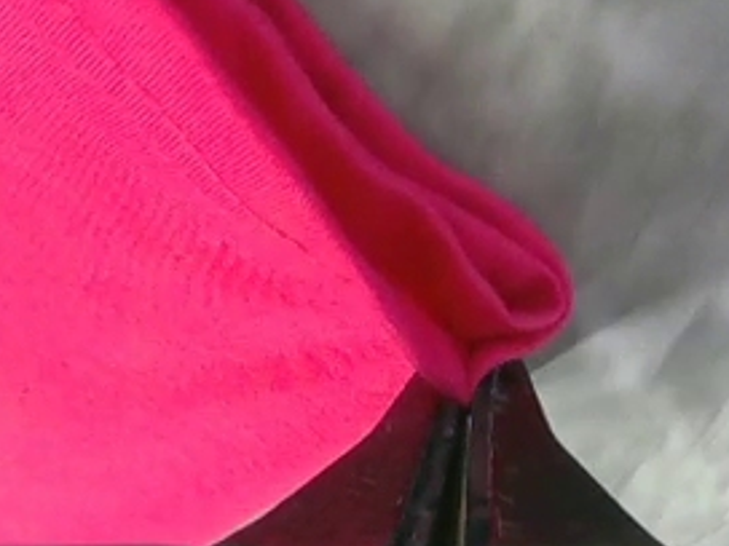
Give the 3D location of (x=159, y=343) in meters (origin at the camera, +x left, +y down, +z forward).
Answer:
(0.029, 0.010, 0.156)

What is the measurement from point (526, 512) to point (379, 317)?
0.183 ft

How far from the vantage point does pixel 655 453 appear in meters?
0.158

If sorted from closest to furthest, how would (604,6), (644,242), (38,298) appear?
(604,6) → (644,242) → (38,298)

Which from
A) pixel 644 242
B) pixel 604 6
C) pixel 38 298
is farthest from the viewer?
pixel 38 298

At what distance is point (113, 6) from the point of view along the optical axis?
12.2cm

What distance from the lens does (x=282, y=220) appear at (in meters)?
0.136

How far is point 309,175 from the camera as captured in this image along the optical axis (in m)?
0.129

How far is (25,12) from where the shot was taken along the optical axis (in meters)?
0.127

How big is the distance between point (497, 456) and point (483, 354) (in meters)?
0.035

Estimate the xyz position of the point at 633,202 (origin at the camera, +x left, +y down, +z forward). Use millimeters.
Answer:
(-34, -9, 129)

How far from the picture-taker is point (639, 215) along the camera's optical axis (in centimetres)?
13.0

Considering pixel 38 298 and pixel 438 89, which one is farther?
pixel 38 298

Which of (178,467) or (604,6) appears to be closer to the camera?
(604,6)

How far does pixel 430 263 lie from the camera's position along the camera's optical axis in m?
0.132

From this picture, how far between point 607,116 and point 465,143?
0.058 feet

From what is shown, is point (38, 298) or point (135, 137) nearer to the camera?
point (135, 137)

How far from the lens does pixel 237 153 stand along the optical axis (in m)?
0.131

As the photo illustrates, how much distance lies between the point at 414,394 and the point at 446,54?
3.9cm

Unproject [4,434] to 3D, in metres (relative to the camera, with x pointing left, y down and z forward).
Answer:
(0.056, 0.026, 0.177)

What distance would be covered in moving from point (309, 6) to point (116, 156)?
0.034 metres

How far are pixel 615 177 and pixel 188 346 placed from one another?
0.066 m

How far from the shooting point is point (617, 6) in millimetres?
112
